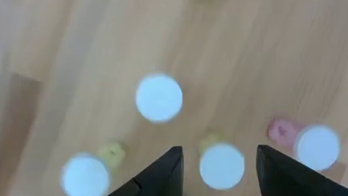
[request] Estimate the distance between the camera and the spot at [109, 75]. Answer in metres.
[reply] 0.208
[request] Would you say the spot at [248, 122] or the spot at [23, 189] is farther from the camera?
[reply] spot at [23, 189]
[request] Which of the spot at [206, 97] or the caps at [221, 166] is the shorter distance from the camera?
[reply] caps at [221, 166]
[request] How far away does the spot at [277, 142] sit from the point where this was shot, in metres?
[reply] 0.206
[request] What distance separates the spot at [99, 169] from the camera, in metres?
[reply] 0.148
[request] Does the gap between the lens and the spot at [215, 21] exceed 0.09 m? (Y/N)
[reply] Y
